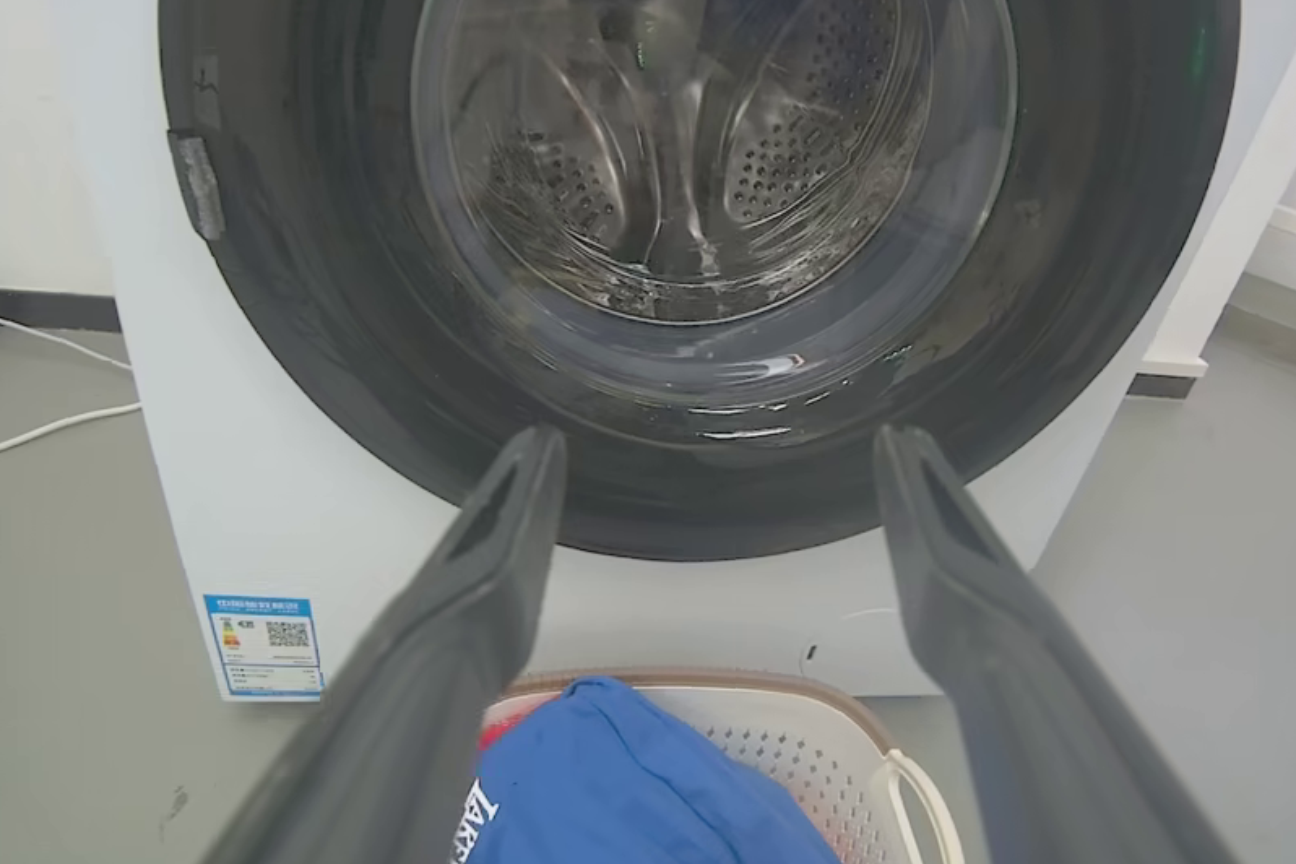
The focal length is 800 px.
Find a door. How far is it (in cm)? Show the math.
Position in the image: (1108, 166)
Opposite edges: (185, 201), (1199, 201)
Size in pixels = 1199 - 185 = 1014 px
Physical size: about 48.7 cm
Distance = focal length * physical size / size in pixels = 800 * 48.7 / 1014 = 38.4 cm
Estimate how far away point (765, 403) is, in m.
0.480
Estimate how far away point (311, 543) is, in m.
0.518
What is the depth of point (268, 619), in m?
0.553
